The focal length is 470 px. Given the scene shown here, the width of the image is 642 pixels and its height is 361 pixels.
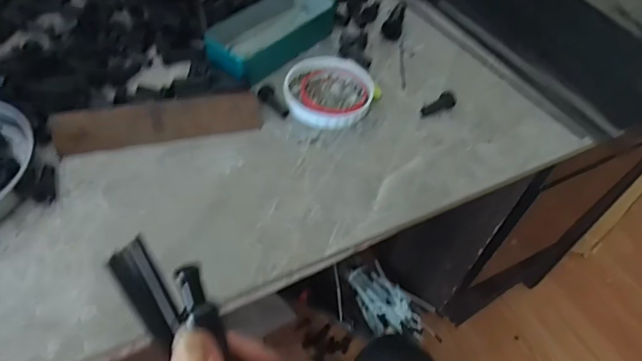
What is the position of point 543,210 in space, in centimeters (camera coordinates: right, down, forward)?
(44.0, 6.0, 94.0)

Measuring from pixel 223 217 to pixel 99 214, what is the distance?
101mm

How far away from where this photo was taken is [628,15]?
0.634 m

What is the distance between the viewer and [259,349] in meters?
0.259

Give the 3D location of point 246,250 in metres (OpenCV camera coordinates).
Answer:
(-0.059, 0.056, 0.371)

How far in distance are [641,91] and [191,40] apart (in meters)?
0.485

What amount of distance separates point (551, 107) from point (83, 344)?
496mm

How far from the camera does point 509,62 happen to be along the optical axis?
56.6 centimetres

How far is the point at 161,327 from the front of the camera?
227 mm

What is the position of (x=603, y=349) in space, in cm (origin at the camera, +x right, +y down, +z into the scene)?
(72.7, 43.5, 121.6)

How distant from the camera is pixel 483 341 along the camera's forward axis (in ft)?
3.824

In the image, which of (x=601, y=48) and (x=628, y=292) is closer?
(x=601, y=48)

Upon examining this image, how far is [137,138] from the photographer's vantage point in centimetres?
43.4

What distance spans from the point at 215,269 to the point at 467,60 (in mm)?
391

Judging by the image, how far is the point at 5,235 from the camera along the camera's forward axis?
36.7 cm

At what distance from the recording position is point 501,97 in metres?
0.522

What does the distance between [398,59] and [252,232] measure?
0.293 meters

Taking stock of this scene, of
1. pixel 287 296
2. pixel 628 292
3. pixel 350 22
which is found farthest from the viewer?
pixel 628 292

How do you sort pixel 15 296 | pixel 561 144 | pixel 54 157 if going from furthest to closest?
pixel 561 144 > pixel 54 157 > pixel 15 296

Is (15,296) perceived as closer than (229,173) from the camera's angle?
Yes

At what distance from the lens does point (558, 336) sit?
1.220m

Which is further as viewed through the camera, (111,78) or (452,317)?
(452,317)

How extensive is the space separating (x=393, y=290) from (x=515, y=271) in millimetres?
301
